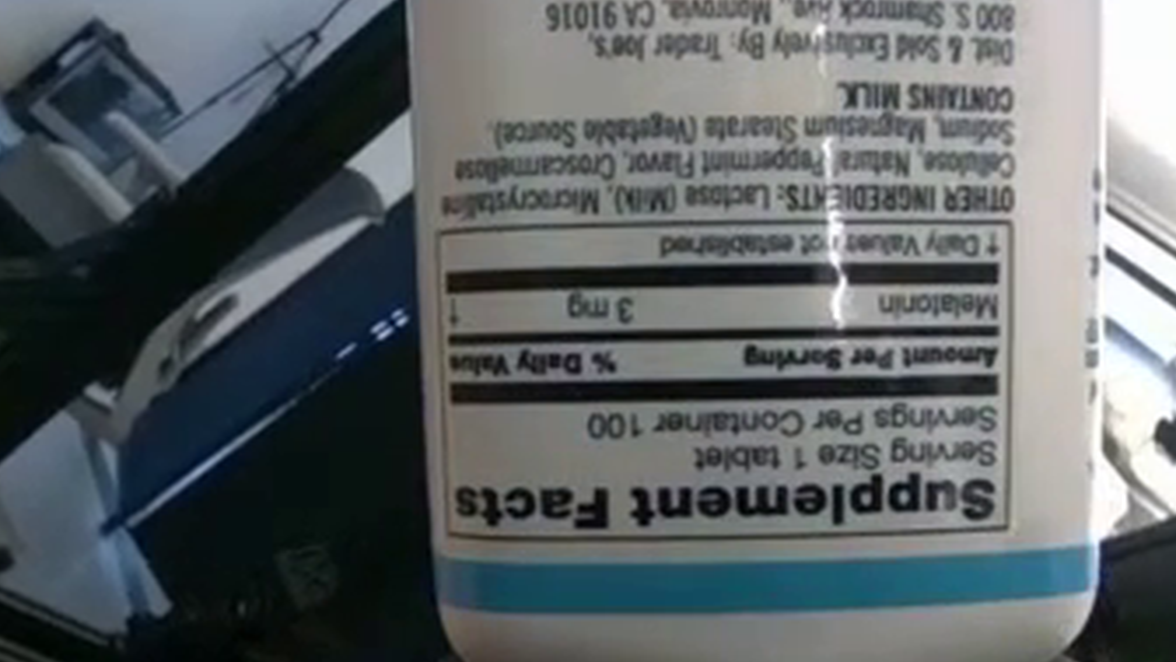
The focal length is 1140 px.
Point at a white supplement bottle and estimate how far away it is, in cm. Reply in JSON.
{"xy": [757, 253], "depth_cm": 7.3}
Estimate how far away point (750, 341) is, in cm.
7.4
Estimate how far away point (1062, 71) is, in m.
0.07
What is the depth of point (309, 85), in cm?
54.1
